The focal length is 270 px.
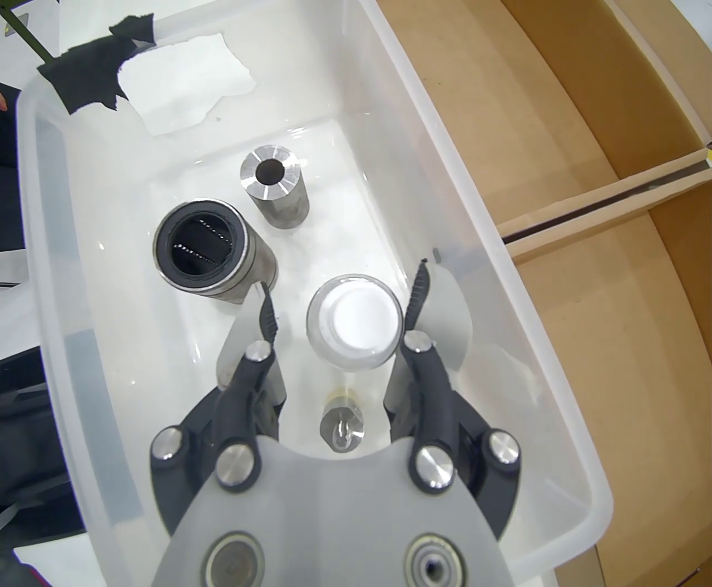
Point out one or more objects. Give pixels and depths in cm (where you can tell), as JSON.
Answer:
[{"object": "smaller steel bushing", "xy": [275, 182], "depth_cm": 16.8}, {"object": "large black-bored linear bearing", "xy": [207, 249], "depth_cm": 17.2}, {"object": "clear plastic bin", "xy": [456, 182]}, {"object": "white paper label", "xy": [182, 95], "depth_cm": 16.4}]

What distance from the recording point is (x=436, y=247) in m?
0.150

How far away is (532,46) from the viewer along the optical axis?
0.778 ft

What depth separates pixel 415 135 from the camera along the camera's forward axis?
0.421 ft

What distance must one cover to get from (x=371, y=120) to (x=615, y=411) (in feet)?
0.916

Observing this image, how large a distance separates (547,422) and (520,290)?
2.29 inches

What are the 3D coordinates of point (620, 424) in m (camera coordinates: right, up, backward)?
(0.211, -0.110, -0.182)

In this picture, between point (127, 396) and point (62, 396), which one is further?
point (127, 396)

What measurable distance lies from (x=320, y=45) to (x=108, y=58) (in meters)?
0.120

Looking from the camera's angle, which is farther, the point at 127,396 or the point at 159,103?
the point at 127,396

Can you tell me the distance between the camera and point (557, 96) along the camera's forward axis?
227mm

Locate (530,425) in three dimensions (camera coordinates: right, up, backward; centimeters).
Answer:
(8.7, -6.8, -11.8)

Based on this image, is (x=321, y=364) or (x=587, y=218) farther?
(x=321, y=364)

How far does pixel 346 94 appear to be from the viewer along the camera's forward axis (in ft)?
0.641

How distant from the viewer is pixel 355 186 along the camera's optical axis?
0.708ft

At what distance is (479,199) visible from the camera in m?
0.110

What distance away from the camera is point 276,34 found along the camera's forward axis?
0.150 meters

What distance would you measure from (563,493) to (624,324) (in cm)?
16.6
